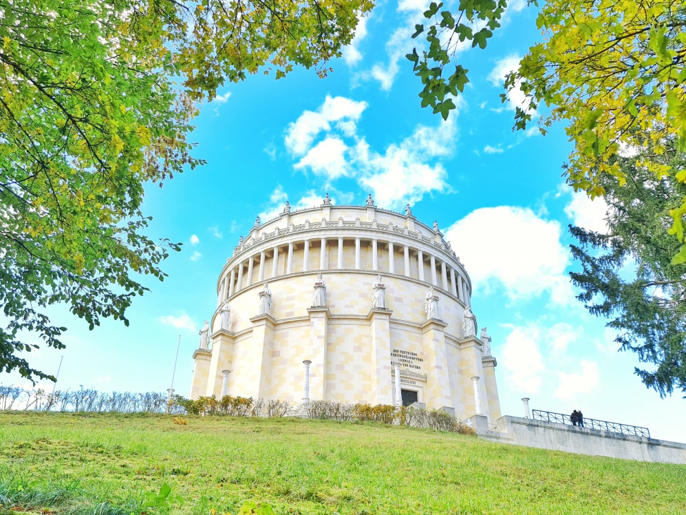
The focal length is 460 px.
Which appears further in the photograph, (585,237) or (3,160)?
(585,237)

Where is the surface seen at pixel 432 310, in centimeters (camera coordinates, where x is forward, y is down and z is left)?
(3485, 405, -679)

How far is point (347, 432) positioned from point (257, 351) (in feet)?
57.8

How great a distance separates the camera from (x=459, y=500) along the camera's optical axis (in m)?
7.06

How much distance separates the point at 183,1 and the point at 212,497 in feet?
21.3

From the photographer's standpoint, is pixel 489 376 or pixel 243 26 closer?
pixel 243 26

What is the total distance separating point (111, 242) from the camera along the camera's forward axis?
8.46m

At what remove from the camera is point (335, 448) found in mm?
11875

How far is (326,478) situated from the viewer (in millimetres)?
8000

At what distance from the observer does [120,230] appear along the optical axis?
9.03m

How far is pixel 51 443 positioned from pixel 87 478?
11.6 feet

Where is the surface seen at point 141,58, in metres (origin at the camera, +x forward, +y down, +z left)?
(7.28, -3.15, 3.19)

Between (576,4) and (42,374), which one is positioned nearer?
(576,4)

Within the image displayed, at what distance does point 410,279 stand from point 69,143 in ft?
106

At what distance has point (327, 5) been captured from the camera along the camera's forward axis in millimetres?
5755

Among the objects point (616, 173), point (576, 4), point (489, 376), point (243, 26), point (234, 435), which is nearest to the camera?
point (576, 4)

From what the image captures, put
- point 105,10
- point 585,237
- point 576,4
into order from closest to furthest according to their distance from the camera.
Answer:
point 576,4
point 105,10
point 585,237

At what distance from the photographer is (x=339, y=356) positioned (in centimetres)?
3278

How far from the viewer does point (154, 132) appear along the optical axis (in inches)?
320

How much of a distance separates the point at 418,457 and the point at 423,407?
46.9 ft

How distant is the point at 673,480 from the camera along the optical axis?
11584 millimetres

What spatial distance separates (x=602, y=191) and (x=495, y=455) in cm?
1030

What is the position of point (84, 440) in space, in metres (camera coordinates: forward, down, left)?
(9.86, 3.91, 5.54)
